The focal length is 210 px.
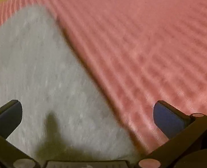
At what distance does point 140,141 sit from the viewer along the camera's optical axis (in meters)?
0.190

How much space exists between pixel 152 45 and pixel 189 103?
8.8 centimetres

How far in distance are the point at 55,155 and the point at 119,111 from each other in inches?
3.02

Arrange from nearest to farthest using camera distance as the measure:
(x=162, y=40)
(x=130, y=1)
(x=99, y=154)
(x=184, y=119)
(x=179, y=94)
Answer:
(x=184, y=119)
(x=99, y=154)
(x=179, y=94)
(x=162, y=40)
(x=130, y=1)

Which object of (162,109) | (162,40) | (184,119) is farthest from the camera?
(162,40)

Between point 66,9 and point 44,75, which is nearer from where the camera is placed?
point 44,75

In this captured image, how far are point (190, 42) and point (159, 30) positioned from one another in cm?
4.6

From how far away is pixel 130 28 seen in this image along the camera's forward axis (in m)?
0.274

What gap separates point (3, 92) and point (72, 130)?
106mm

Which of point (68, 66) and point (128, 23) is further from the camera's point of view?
point (128, 23)

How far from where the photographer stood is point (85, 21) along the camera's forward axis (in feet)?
1.042

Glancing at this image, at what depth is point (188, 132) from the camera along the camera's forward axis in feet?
0.258

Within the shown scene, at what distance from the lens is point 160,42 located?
24.3cm

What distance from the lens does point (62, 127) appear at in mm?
190

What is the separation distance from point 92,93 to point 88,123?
0.032 m

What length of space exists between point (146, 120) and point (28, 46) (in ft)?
0.548

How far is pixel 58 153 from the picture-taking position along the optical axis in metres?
0.178

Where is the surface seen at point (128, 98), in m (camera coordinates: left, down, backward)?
(-0.025, 0.015, -0.216)

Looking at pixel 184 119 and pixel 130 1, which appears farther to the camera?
pixel 130 1

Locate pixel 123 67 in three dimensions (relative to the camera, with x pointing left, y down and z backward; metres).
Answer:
(-0.023, -0.019, -0.240)

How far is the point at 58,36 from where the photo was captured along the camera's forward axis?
250 mm

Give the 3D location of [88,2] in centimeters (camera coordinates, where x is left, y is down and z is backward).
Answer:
(2.6, -14.3, -34.6)

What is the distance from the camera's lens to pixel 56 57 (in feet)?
0.760
